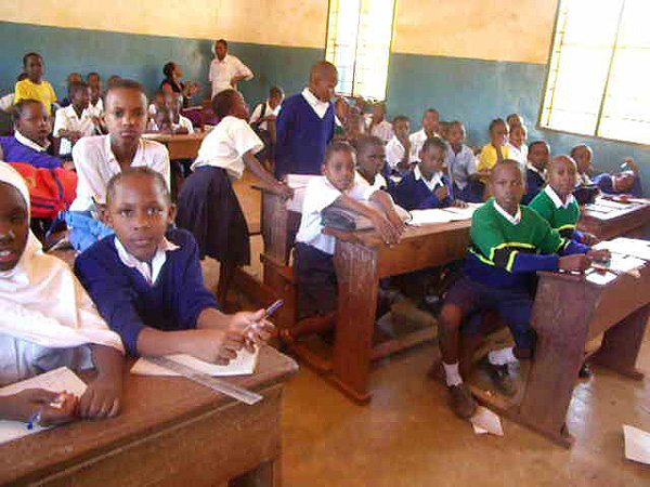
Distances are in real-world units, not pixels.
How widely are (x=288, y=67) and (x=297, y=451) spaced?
8643mm

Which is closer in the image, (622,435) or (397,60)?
(622,435)

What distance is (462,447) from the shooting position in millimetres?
2180

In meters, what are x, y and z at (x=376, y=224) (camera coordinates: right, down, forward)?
(0.22, -0.08, 2.29)

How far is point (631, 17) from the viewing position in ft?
16.9

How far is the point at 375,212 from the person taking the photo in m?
2.34

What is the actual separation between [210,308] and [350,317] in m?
1.15

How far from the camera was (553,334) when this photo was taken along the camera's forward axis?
2.21 metres

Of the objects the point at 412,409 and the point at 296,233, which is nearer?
the point at 412,409

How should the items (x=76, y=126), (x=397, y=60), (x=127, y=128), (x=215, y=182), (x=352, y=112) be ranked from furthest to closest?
(x=397, y=60) → (x=352, y=112) → (x=76, y=126) → (x=215, y=182) → (x=127, y=128)

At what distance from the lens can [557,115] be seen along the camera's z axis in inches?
234

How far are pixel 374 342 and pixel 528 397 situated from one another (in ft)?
3.01

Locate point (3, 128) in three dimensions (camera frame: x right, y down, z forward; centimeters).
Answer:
(-466, -168, 765)

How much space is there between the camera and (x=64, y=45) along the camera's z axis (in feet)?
26.5

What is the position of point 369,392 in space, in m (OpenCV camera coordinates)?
(0.21, 0.71, 2.51)

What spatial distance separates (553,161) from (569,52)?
371cm

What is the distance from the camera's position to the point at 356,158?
9.66ft

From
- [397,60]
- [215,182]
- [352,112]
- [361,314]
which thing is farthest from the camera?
[397,60]

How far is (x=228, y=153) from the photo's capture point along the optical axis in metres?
2.90

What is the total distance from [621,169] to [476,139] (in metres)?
1.93

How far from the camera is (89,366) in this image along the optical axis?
1199 millimetres

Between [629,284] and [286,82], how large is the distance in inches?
328

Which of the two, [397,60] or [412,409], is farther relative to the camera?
[397,60]
